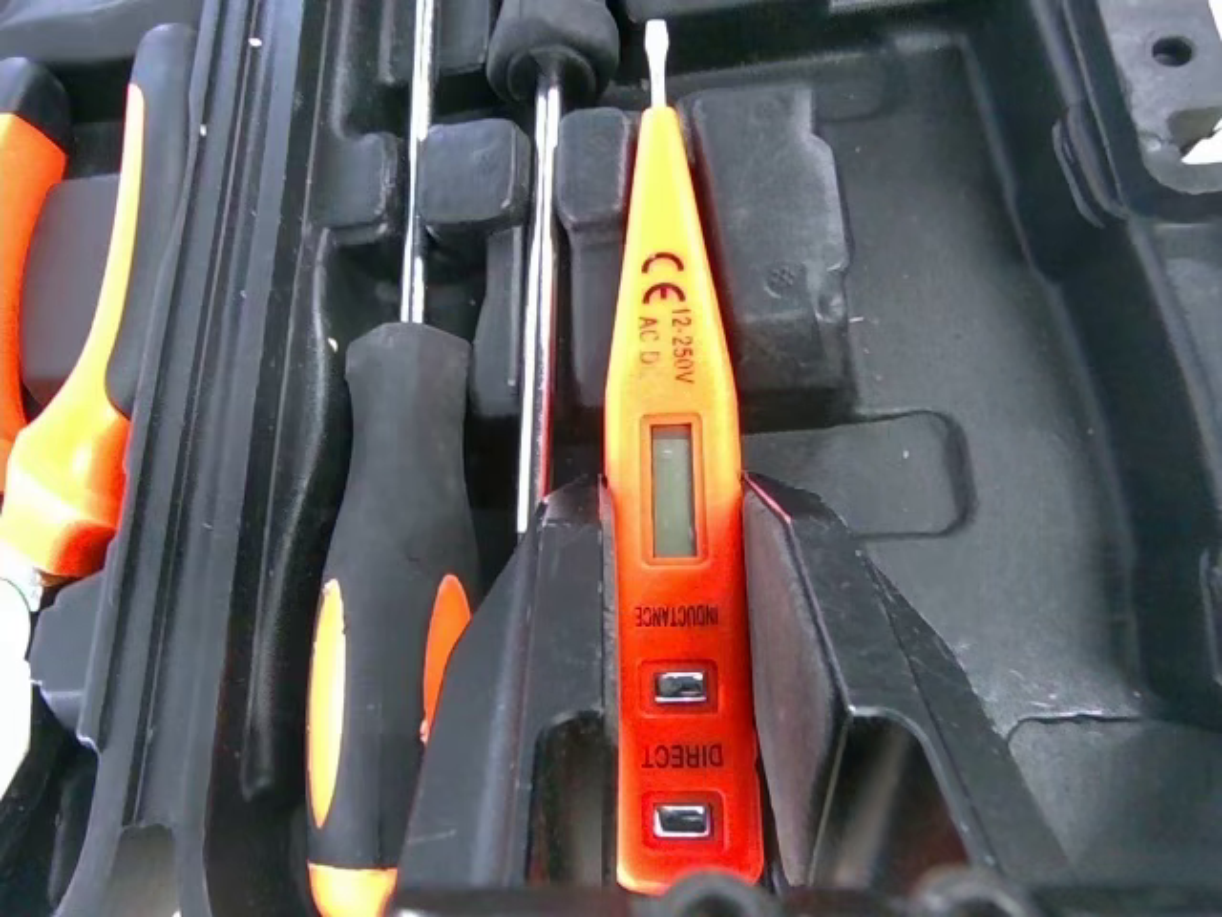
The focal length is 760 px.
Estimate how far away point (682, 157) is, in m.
0.112
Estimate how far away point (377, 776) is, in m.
0.093
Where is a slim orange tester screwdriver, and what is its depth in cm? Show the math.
Position in the image: (665, 478)
Edges: (605, 459), (739, 455)
Size in the image = sqrt((739 - 605)^2 + (459 - 455)^2) = 134 px
Real size: about 1.7 cm
Depth = focal length * real size / size in the image = 760 * 1.7 / 134 = 9.6 cm
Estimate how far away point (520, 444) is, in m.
0.113
